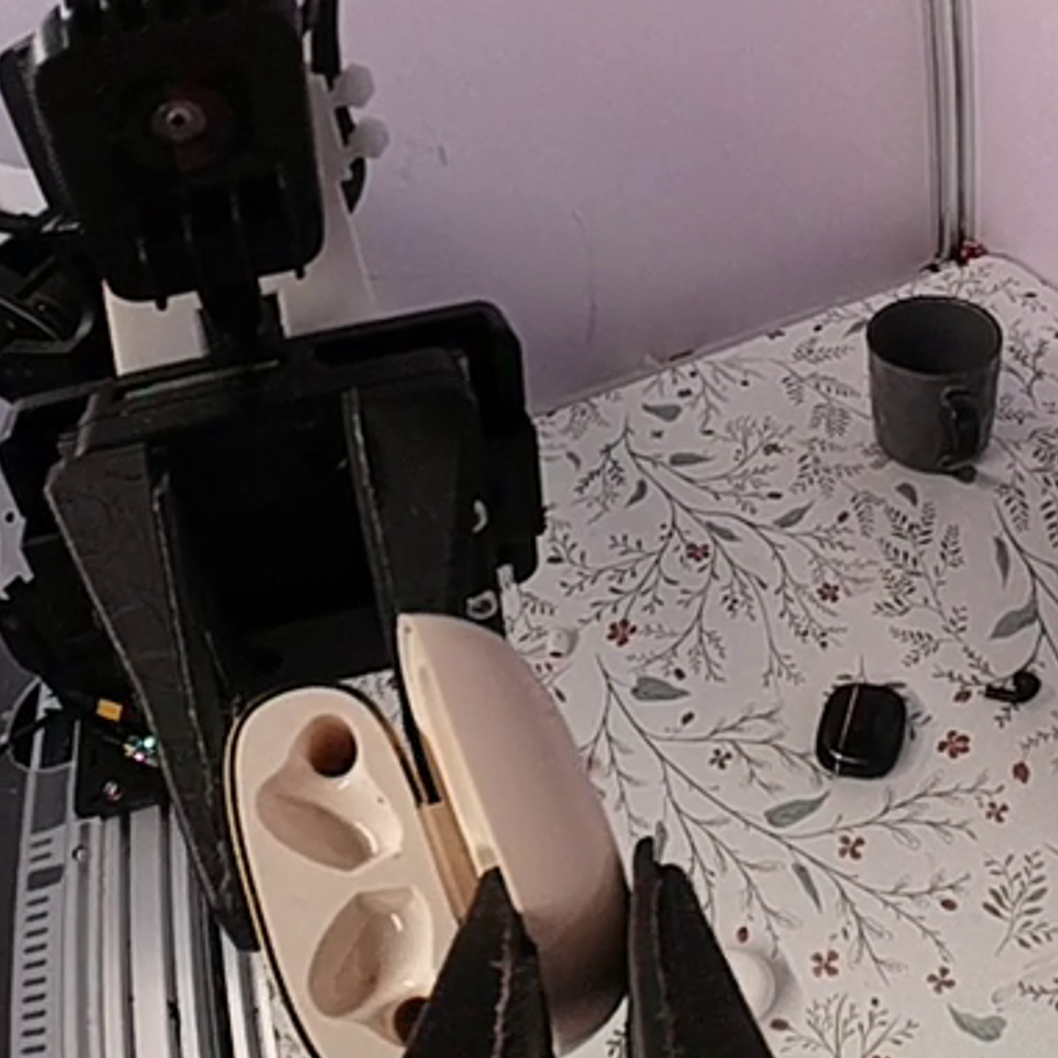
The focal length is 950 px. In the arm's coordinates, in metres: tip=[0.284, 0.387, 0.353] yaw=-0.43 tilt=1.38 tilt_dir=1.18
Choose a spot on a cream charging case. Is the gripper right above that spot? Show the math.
Cream charging case: pixel (362, 876)
Going straight down, the gripper lands at: (585, 904)
Offset right in the picture ≈ -0.025 m
Offset up in the picture ≈ 0.003 m
Picture right, in the arm's axes = (cos(yaw), sin(yaw)) = (cos(-0.43), sin(-0.43)) = (0.909, -0.417)
Picture up, in the arm's axes = (-sin(yaw), cos(yaw)) = (0.417, 0.909)
Move = offset right * picture right + offset up * picture up = -0.025 * (0.909, -0.417) + 0.003 * (0.417, 0.909) = (-0.021, 0.013) m
New position = tip + move = (0.284, 0.387) + (-0.021, 0.013) = (0.263, 0.400) m
Length of the move = sqrt((-0.021)^2 + 0.013^2) = 0.025 m
Lined up (within 0.02 m)? 0.025 >= 0.02, so no
